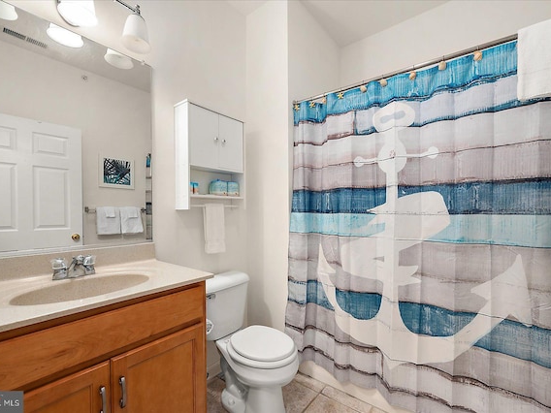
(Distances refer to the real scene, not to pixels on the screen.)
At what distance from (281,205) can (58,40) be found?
1479 millimetres

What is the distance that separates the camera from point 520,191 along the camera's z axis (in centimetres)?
118

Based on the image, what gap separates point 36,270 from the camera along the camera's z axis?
1.04 m

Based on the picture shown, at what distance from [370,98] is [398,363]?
153 centimetres

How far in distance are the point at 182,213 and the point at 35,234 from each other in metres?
0.70

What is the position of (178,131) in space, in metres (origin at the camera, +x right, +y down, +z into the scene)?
(-0.60, -0.46, 1.54)

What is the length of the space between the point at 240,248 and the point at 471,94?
167cm

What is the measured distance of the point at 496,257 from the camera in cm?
123

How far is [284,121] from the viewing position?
1.84 m

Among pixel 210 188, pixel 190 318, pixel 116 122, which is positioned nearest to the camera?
pixel 190 318

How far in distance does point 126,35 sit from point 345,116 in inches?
50.6

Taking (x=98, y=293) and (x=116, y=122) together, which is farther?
(x=116, y=122)

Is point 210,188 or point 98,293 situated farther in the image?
point 210,188

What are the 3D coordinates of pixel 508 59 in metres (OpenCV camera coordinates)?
(1.05, -0.66, 1.19)

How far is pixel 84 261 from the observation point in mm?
1113

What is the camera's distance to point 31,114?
42.0 inches

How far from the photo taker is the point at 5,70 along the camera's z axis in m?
1.00

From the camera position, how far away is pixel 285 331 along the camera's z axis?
182cm

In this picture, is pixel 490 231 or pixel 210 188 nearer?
pixel 490 231

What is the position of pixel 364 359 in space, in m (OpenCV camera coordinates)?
(0.54, 0.93, 1.58)

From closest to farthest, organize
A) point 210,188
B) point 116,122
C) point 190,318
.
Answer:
point 190,318
point 116,122
point 210,188

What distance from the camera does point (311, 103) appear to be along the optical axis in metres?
1.79

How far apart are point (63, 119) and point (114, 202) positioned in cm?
44
